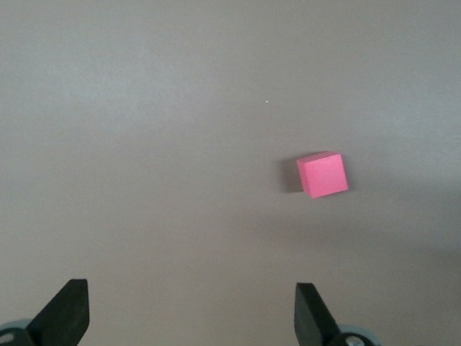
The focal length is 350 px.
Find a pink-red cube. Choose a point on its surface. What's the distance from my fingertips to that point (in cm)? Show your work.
Where the fingertips would meet: at (192, 302), depth ~ 16.4 cm
Pink-red cube: at (323, 176), depth ~ 56.0 cm
Ahead = object depth - fingertip depth = 56.0 - 16.4 = 39.6 cm
Right of the fingertips ~ 18.4 cm
Down from the fingertips ~ -5.0 cm
Total distance = sqrt(ahead**2 + right**2 + down**2) = sqrt(39.6**2 + 18.4**2 + (-5.0)**2) = 44.0 cm
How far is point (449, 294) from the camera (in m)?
0.634
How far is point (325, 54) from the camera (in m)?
0.593
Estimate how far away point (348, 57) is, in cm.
59.1
